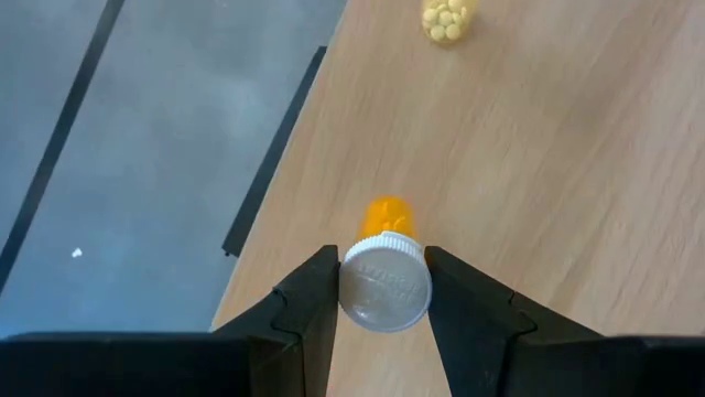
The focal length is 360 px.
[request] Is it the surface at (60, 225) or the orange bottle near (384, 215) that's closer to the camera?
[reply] the orange bottle near (384, 215)
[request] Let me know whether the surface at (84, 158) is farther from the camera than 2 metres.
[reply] no
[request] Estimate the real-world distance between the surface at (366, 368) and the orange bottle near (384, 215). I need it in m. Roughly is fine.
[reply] about 0.07 metres
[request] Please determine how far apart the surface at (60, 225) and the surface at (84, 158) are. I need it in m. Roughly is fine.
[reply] about 0.21 metres
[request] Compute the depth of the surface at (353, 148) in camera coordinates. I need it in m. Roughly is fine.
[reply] about 0.17 metres
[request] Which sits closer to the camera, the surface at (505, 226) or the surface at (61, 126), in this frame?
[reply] the surface at (505, 226)
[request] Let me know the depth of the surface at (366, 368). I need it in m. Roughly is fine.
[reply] about 0.16 metres
